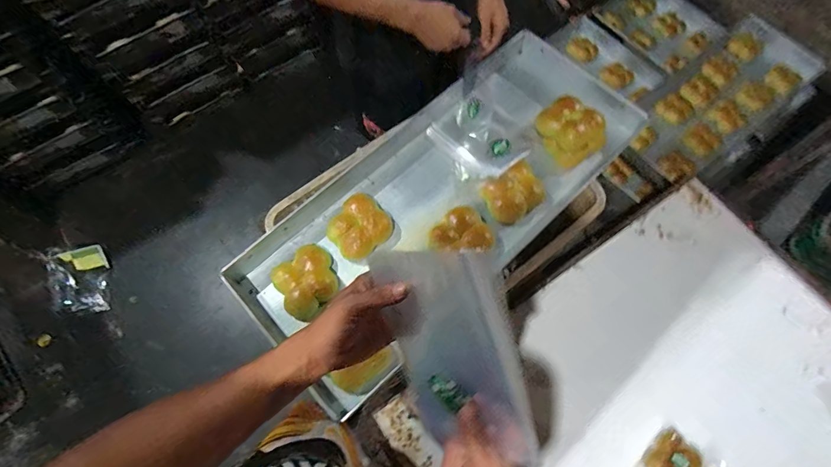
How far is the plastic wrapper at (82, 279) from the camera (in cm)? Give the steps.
Opposite edges: (82, 246), (82, 313)
True size ≈ 23.3 cm
Size in the image = 313 - 246 = 67 px
Focal length ≈ 410 px
Distance = focal length × true size / size in the image = 410 × 23.3 / 67 = 142.6 cm
